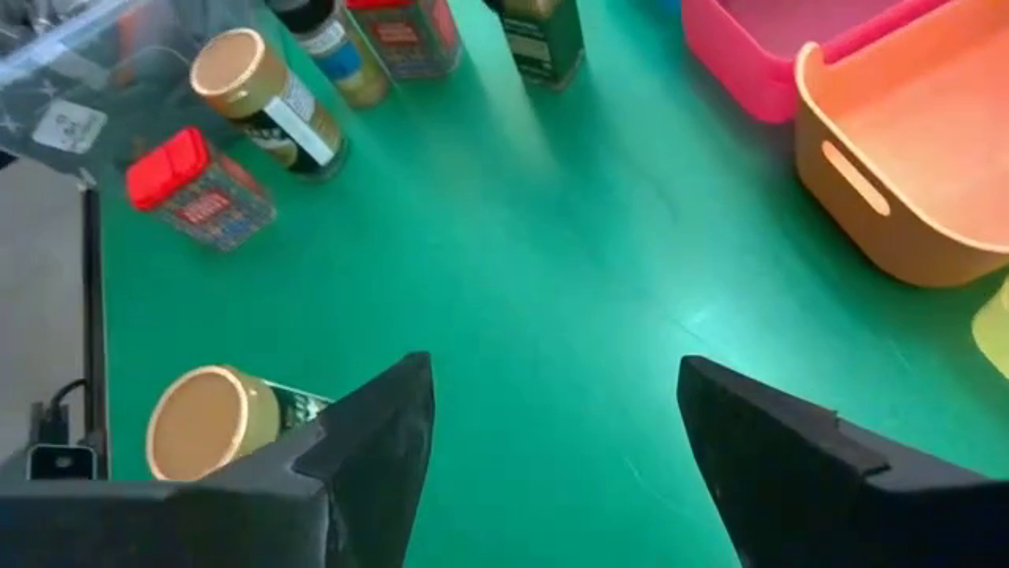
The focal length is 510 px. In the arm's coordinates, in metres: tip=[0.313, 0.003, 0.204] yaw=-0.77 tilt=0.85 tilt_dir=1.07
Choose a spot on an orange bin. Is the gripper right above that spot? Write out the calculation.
Orange bin: pixel (902, 123)
Going straight down, the gripper lands at: (638, 470)
Error right in the image ~ 0.180 m
Error up in the image ~ 0.194 m
Image right, in the arm's axes = (cos(yaw), sin(yaw)) = (cos(-0.77), sin(-0.77)) = (0.718, -0.696)
Image up, in the arm's axes = (-sin(yaw), cos(yaw)) = (0.696, 0.718)
Move = error right * image right + error up * image up = 0.180 * (0.718, -0.696) + 0.194 * (0.696, 0.718) = (0.264, 0.014) m
Target = tip + move = (0.313, 0.003) + (0.264, 0.014) = (0.577, 0.017) m
Length of the move = sqrt(0.264**2 + 0.014**2) = 0.264 m
Lined up (within 0.02 m)? 0.264 >= 0.02, so no
